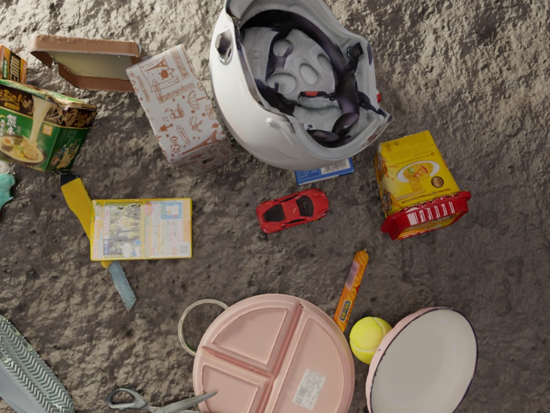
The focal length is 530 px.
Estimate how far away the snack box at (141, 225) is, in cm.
75.0
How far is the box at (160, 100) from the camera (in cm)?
69.8
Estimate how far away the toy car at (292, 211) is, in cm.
76.5
